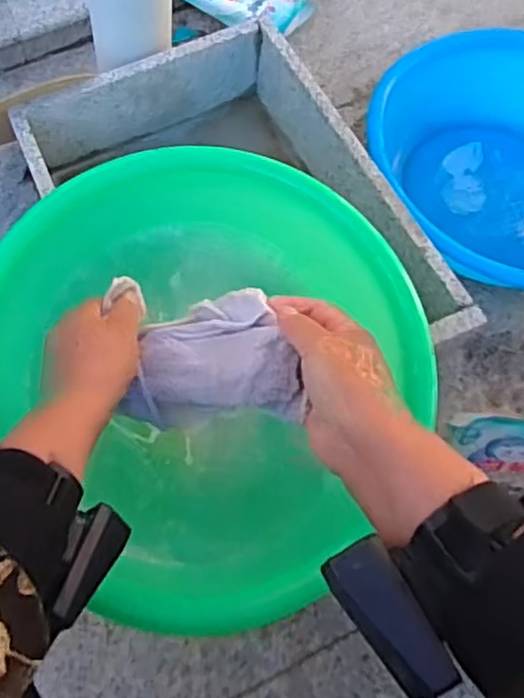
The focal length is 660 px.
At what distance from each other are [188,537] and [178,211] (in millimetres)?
301

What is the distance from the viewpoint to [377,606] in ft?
1.223

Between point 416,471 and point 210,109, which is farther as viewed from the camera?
point 210,109

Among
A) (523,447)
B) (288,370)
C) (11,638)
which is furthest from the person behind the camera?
(523,447)

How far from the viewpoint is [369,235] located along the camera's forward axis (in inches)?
23.36

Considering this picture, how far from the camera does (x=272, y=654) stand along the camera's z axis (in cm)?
78.7

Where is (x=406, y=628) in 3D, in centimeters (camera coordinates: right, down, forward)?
(6.5, 12.7, 36.8)

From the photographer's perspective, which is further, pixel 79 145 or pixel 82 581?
pixel 79 145

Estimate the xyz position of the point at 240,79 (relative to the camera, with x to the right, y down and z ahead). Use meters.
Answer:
(-0.028, -0.378, 0.883)

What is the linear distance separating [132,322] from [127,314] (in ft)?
0.034

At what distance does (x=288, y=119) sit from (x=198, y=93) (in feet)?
0.425

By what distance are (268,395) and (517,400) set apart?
502 mm

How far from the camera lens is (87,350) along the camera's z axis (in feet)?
1.537

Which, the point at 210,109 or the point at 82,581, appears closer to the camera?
the point at 82,581

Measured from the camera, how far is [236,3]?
969 mm

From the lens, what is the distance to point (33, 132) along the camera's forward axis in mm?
765

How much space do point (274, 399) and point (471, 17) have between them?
875 millimetres

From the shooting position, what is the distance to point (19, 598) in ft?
1.135

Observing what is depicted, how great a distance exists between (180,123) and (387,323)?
1.640 ft

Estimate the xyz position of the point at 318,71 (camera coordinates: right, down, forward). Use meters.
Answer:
(0.093, -0.444, 1.017)

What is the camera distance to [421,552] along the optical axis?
378mm

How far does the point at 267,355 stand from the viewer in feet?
1.569

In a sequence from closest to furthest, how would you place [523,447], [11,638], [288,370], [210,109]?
[11,638]
[288,370]
[523,447]
[210,109]
